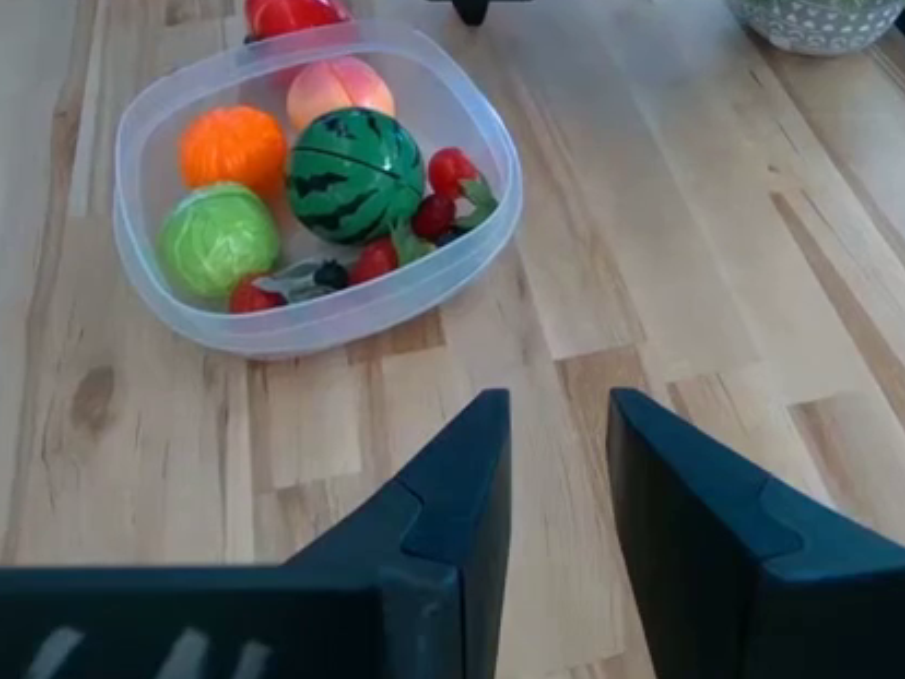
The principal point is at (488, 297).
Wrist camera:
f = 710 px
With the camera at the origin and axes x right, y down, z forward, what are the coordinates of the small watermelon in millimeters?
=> (-61, -57, 293)
